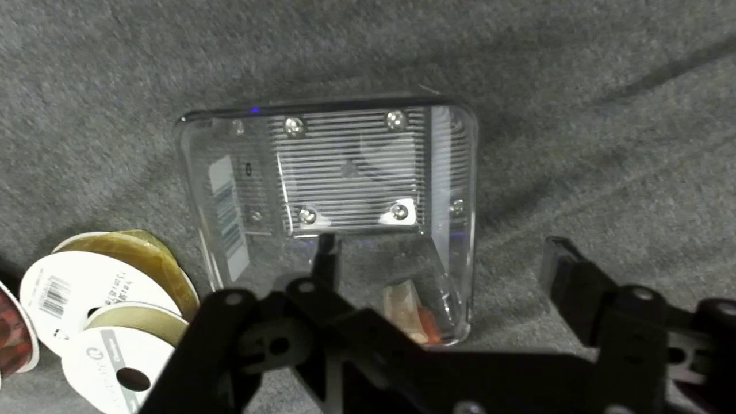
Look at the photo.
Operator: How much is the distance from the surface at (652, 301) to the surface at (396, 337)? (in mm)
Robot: About 76 mm.
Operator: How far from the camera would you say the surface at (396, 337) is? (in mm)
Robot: About 90 mm.
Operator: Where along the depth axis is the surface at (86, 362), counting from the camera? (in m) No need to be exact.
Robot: About 0.24 m.
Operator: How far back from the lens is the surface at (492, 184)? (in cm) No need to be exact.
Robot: About 23 cm.
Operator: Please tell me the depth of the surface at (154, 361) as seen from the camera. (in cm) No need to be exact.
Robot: About 24 cm.
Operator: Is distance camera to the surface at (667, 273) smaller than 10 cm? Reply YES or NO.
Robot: NO.
